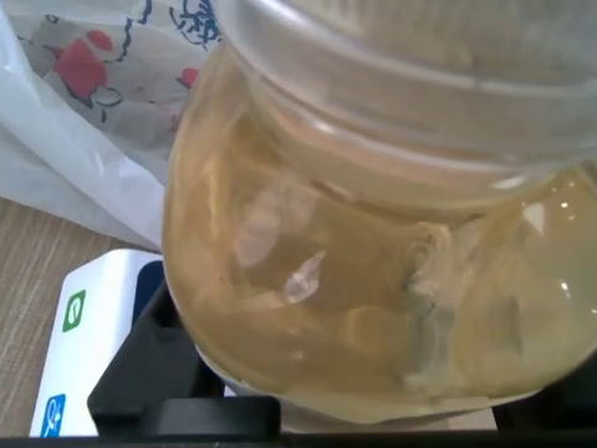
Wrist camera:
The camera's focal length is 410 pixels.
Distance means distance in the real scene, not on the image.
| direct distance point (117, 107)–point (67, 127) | 10.6 cm |
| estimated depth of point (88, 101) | 28.1 cm |
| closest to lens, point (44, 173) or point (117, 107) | point (44, 173) |
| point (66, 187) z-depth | 22.0 cm |
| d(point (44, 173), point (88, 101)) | 8.9 cm |
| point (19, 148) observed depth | 20.7 cm |
